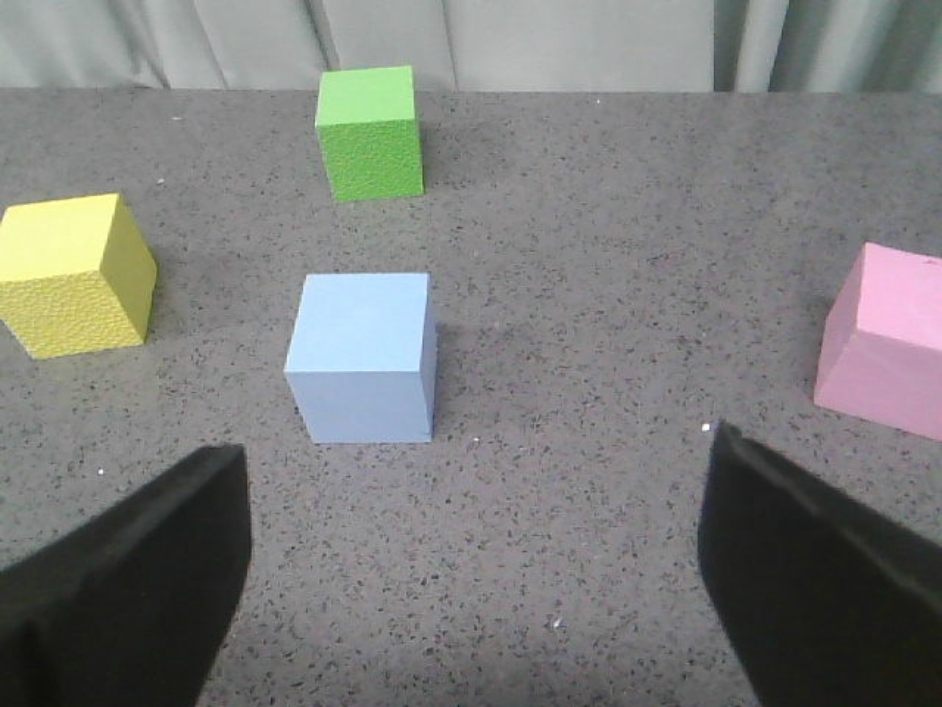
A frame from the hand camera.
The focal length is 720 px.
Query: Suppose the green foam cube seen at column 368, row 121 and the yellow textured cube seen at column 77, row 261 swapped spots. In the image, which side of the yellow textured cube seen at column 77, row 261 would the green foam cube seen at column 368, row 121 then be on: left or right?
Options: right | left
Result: left
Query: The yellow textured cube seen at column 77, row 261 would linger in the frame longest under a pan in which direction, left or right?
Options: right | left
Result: left
